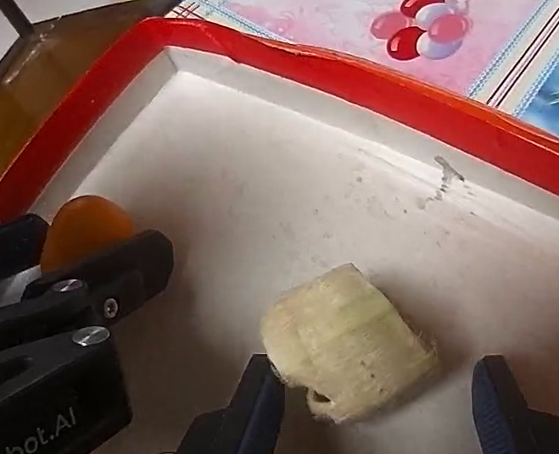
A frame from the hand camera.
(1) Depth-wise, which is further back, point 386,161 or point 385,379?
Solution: Point 386,161.
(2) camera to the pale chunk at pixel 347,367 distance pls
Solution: 0.103 m.
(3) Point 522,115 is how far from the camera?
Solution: 0.160 m.
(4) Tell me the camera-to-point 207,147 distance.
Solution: 0.185 m.
